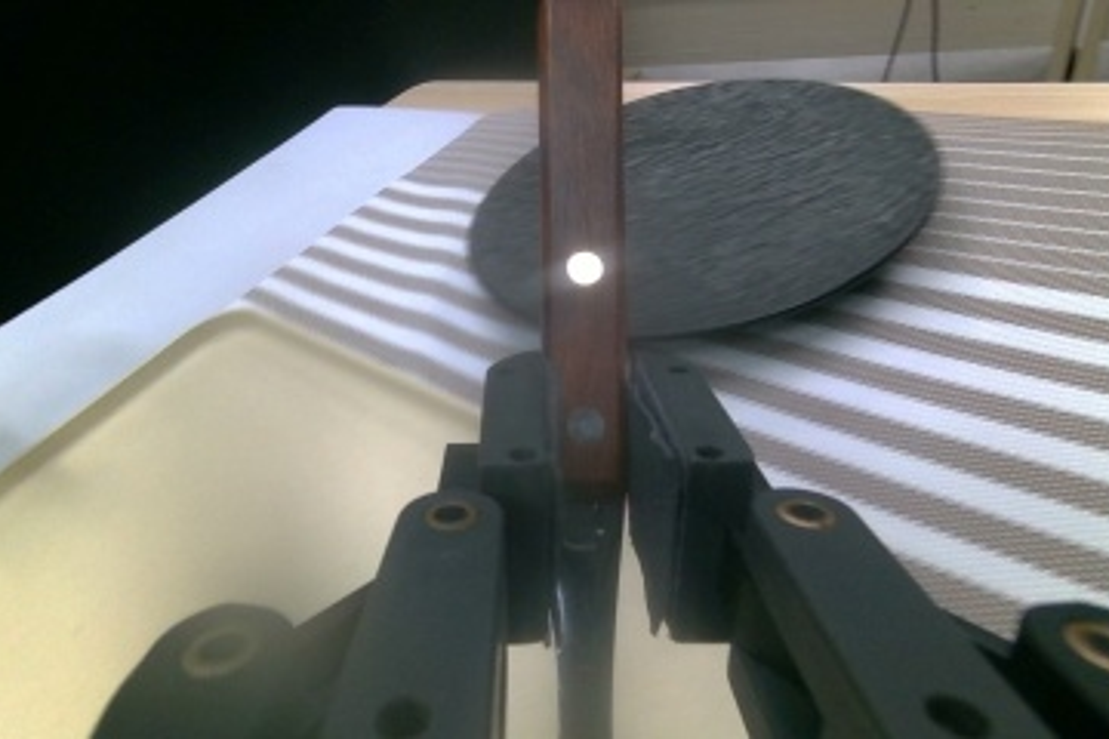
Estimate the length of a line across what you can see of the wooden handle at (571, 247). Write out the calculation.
Actual size: about 1.1 cm
Opposite edges: (542, 248), (619, 247)
Apparent size = sqrt((619 - 542)^2 + (248 - 247)^2) = 77 px
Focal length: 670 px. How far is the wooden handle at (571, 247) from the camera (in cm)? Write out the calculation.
Depth = focal length * actual size / apparent size = 670 * 1.1 / 77 = 9.6 cm
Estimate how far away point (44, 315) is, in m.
0.469
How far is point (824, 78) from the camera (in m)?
1.361
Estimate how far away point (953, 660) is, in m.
0.050
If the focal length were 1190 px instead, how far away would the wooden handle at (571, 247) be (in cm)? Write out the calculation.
Depth = focal length * actual size / apparent size = 1190 * 1.1 / 77 = 17.0 cm
